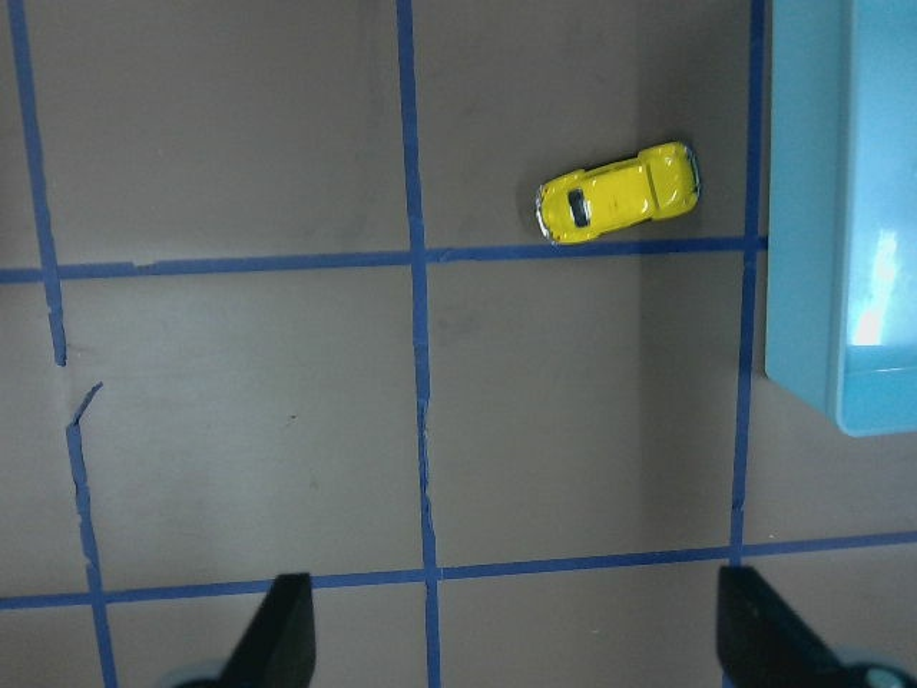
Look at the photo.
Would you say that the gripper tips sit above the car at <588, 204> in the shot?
No
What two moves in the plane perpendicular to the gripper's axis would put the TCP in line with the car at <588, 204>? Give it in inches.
Right 2.8 inches, up 4.7 inches
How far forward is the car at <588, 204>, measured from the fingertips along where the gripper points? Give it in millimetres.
297 millimetres
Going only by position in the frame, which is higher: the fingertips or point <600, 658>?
The fingertips
